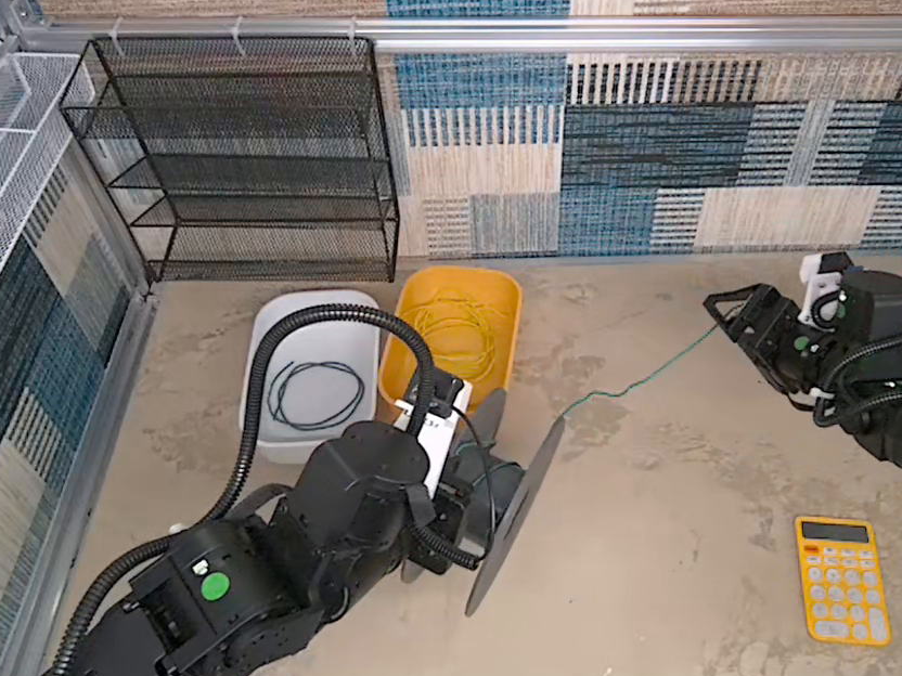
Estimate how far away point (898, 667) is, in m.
0.85
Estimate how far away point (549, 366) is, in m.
1.11
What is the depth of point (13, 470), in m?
0.94
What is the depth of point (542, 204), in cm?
121.3
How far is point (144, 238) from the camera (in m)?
1.22
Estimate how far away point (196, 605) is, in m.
0.44
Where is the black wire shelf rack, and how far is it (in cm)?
(235, 158), 112.3 cm
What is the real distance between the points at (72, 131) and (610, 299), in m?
0.73
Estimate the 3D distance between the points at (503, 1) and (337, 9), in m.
0.20
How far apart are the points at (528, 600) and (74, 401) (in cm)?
65.4
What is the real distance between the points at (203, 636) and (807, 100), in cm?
98.5
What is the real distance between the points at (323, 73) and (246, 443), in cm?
64.1
